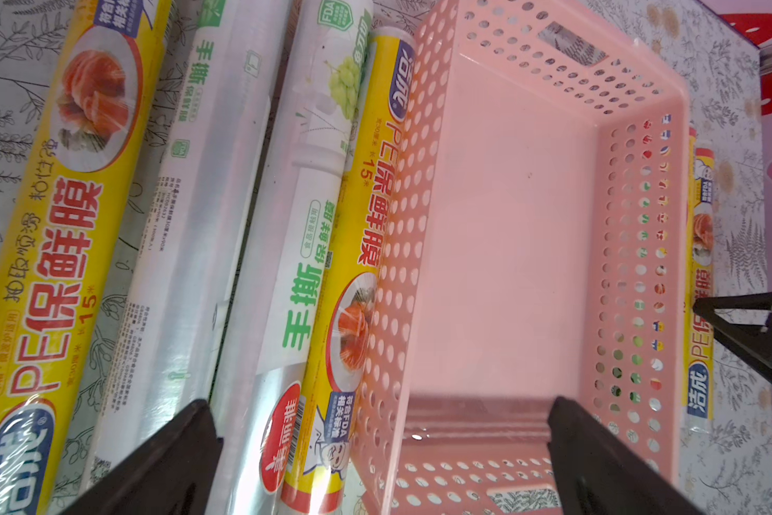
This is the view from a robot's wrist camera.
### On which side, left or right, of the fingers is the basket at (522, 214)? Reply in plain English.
Relative to my fingers, the basket at (522, 214) is on my right.

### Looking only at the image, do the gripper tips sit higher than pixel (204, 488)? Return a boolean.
True.

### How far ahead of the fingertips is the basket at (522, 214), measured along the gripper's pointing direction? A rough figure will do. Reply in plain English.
Depth-wise, along the approach, the basket at (522, 214) lies in front of the fingers by 9 in.

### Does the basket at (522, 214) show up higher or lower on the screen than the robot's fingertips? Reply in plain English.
In the image, the basket at (522, 214) appears higher than the robot's fingertips.

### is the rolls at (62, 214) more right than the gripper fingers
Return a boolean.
False

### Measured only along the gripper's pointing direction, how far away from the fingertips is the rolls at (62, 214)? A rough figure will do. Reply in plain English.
The forward offset of the rolls at (62, 214) from the gripper's fingertips along the gripper's pointing direction is 3 in.

